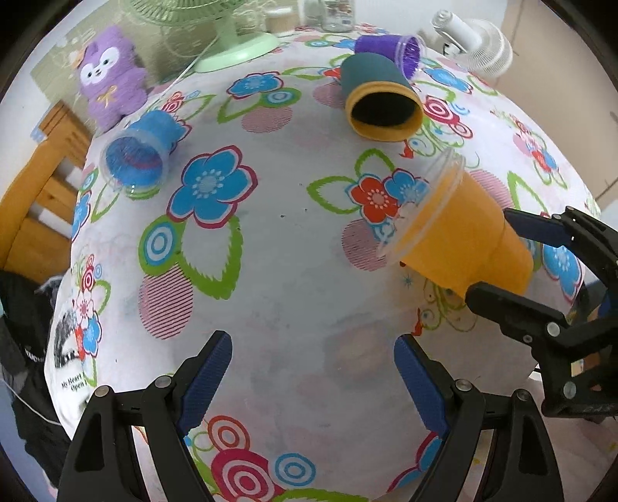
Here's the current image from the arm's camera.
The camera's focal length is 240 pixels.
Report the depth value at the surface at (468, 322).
13.3 centimetres.
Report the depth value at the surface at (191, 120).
22.7 centimetres.
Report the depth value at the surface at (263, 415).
12.7 centimetres.
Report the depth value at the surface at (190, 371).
7.8 centimetres.
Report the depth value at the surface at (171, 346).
14.5 centimetres.
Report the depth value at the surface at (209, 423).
12.6 centimetres.
